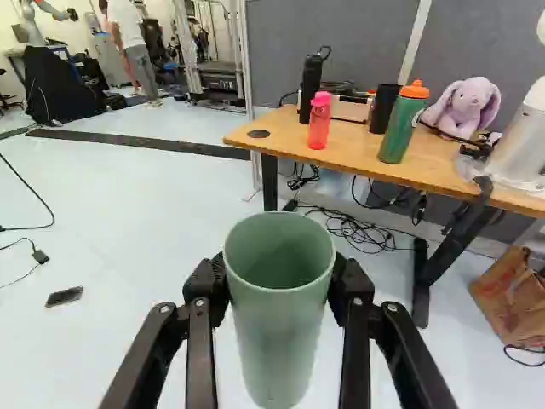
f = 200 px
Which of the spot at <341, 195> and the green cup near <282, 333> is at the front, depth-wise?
The green cup near <282, 333>

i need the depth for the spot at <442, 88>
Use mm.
872 mm

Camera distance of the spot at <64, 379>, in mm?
748 mm

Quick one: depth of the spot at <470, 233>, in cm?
72.3 cm

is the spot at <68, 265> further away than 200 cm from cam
No

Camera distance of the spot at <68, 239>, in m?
1.306 m

